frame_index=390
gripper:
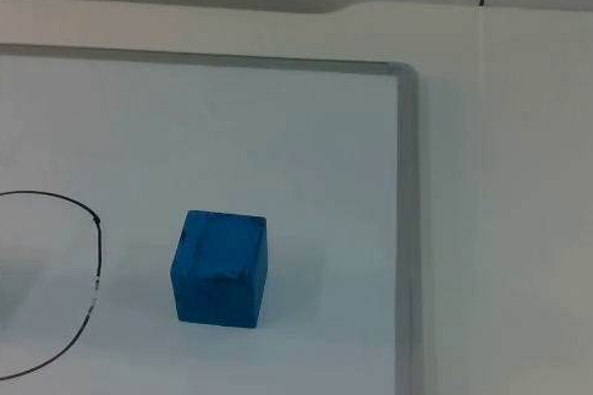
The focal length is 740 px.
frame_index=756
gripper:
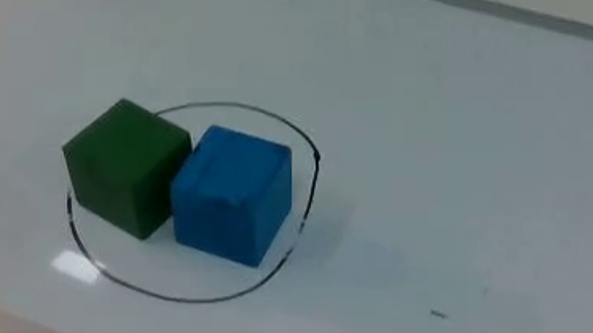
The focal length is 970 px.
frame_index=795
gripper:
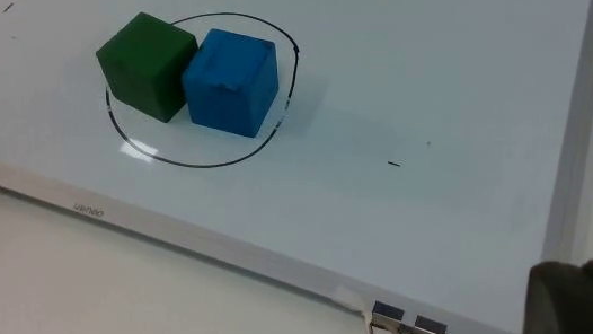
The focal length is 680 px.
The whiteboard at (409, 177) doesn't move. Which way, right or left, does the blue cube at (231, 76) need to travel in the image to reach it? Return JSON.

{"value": "right"}

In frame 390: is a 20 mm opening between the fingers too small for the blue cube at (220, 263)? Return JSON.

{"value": true}

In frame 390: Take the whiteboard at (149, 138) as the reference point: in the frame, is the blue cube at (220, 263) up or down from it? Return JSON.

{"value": "down"}

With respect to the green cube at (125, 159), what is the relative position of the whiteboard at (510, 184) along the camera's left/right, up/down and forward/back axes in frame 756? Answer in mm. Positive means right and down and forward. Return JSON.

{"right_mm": 216, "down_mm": 15, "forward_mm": 62}

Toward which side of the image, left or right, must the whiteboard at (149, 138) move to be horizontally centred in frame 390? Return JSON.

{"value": "right"}

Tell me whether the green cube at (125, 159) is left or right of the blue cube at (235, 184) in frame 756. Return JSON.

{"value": "left"}

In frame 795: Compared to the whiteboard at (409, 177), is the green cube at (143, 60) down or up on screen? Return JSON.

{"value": "up"}

